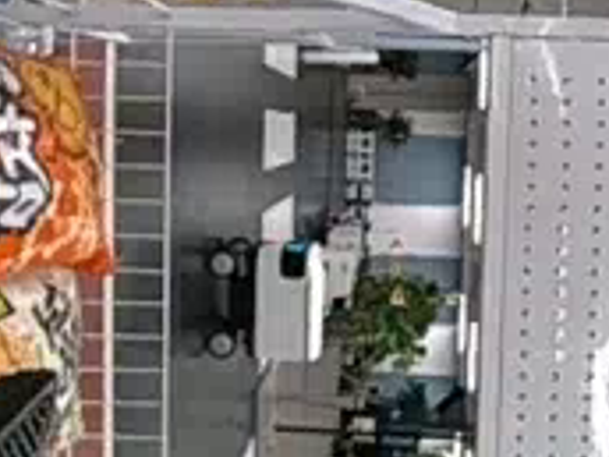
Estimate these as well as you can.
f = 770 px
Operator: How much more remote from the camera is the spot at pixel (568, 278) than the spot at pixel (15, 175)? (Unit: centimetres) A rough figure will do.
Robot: 14 centimeters
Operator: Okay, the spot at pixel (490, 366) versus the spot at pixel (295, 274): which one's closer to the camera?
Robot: the spot at pixel (490, 366)
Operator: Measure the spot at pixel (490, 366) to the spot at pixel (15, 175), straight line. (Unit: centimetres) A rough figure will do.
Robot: 36 centimeters
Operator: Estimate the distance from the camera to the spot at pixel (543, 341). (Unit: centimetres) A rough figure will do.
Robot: 57 centimeters
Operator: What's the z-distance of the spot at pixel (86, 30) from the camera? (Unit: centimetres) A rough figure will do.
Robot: 59 centimeters
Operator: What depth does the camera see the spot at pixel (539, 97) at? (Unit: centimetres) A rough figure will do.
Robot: 56 centimeters
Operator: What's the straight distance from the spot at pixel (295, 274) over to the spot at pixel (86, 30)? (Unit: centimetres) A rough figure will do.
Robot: 85 centimeters
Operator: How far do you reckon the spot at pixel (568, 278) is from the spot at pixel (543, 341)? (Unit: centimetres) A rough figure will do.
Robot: 5 centimeters
